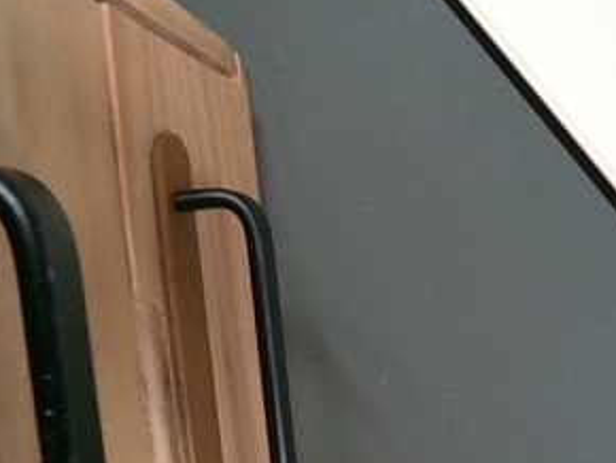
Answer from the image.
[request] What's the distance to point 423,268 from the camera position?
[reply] Its depth is about 16.0 inches.
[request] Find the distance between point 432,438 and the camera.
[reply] Depth: 16.0 inches.
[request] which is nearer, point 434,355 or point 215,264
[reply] Point 215,264, it seems.
